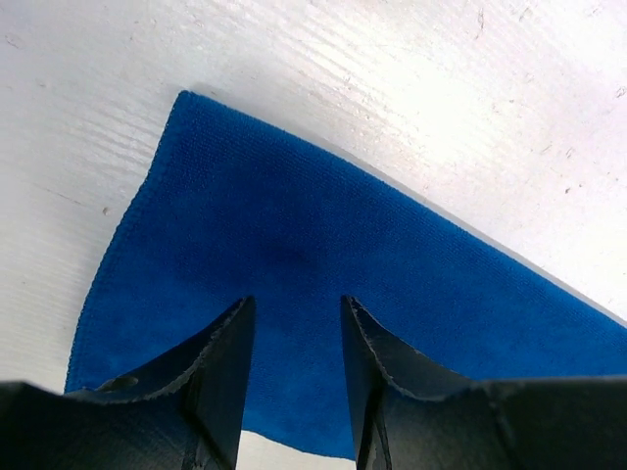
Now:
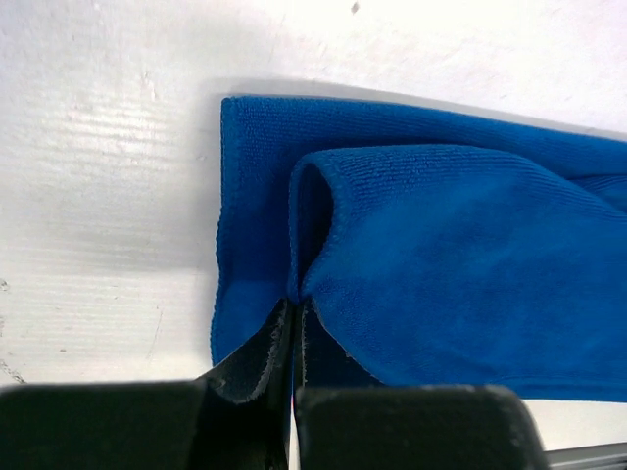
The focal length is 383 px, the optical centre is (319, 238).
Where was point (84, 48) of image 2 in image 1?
[403, 158]
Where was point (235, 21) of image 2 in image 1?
[498, 174]
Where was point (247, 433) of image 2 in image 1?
on the gripper
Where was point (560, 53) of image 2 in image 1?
out of view
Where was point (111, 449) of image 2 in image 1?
on the gripper
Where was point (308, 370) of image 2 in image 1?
on the gripper
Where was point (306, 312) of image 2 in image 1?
on the gripper
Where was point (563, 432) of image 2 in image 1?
out of view
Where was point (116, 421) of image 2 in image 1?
on the gripper
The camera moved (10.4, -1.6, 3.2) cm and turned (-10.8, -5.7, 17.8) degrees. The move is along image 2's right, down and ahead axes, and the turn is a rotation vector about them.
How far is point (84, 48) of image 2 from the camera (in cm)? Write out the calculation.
In image 1: (403, 158)
Lens distortion: small
With the camera's turn undone = (403, 158) rotated by (10.8, 5.7, -17.8) degrees = (407, 46)
Disparity in x = 407 − 84 = 323 px
Pixels from centre = 407 − 319 = 88 px
Depth = (focal length × move right − pixels from centre × move ahead) ÷ disparity = (383 × 10.4 − 88 × 3.2) ÷ 323 = (3983.2 − 281.6) ÷ 323 = 3701.6 ÷ 323 = 11.5 cm
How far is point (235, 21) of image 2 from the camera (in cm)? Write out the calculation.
In image 1: (498, 174)
Lens distortion: small
With the camera's turn undone = (498, 174) rotated by (10.8, 5.7, -17.8) degrees = (516, 26)
Disparity in x = 516 − 235 = 281 px
Pixels from centre = 516 − 319 = 197 px
Depth = (focal length × move right − pixels from centre × move ahead) ÷ disparity = (383 × 10.4 − 197 × 3.2) ÷ 281 = (3983.2 − 630.4) ÷ 281 = 3352.8 ÷ 281 = 11.9 cm
